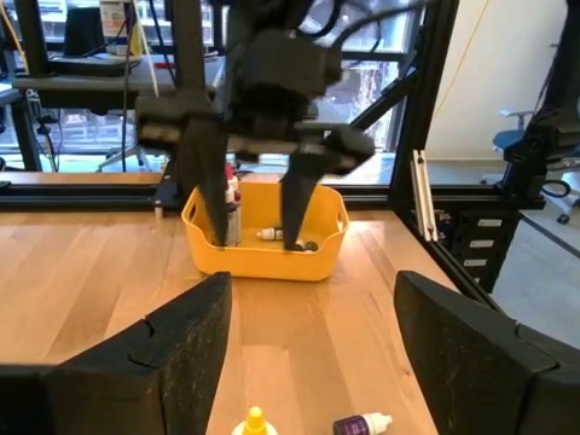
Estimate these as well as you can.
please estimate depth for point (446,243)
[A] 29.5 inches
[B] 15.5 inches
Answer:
[A]
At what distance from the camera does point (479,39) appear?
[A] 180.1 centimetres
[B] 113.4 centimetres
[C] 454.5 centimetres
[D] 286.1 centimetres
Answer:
[D]
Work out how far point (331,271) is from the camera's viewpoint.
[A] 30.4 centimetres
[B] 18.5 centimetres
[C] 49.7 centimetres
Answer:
[C]
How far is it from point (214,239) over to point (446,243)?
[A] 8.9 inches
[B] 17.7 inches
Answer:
[B]
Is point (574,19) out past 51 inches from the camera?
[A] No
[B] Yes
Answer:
[A]
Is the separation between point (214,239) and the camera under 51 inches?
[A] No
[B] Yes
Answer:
[B]
